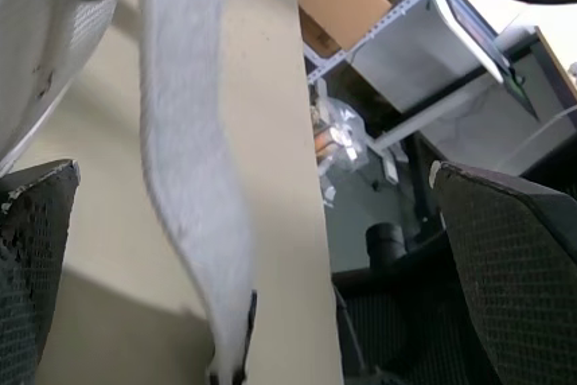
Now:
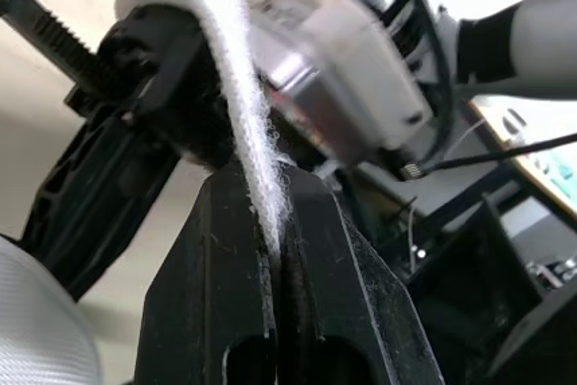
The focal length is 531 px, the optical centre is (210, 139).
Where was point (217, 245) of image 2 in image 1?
on the gripper
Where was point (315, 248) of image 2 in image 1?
on the gripper
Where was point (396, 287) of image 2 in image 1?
on the gripper
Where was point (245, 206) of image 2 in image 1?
on the gripper
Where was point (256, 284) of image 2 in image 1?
on the gripper
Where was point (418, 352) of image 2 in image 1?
on the gripper
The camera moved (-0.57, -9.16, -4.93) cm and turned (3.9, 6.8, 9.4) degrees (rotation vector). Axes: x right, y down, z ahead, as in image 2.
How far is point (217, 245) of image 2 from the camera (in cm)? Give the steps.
Match in image 1: it moves with the camera, so can't triangulate
Depth by eye ≈ 6.6 cm
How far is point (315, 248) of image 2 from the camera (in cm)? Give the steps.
Match in image 1: it moves with the camera, so can't triangulate
Depth by eye ≈ 6.6 cm
